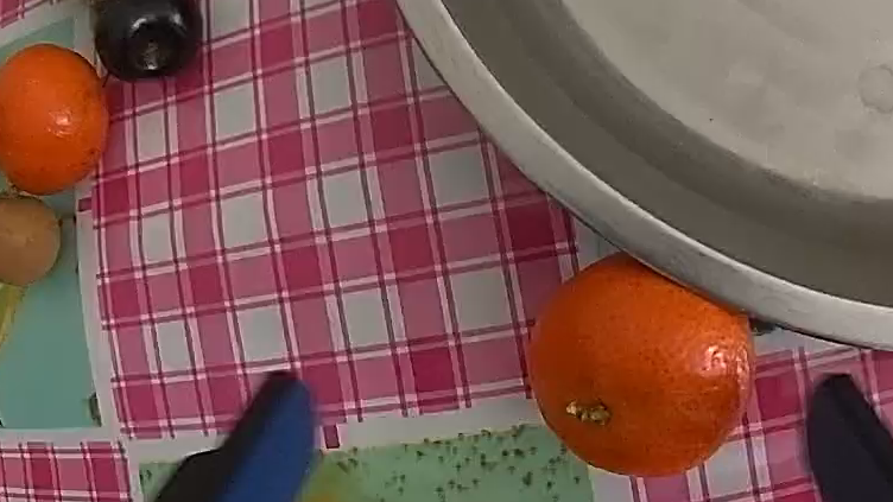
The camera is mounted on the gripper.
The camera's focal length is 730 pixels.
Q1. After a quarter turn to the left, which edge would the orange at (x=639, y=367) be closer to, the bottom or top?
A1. top

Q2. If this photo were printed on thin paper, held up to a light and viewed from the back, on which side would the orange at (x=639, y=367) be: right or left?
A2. left

